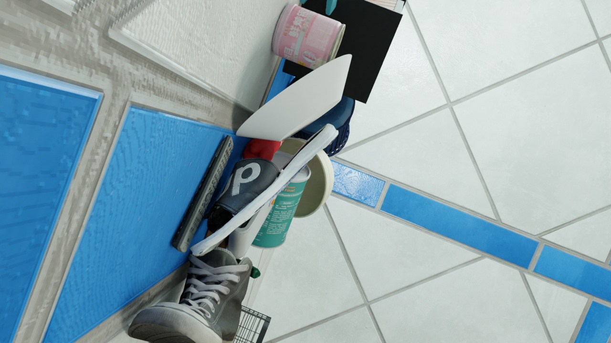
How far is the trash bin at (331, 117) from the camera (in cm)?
89.6
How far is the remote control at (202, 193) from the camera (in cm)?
48.4
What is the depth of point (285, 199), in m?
0.717
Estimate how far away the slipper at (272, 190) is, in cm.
55.8
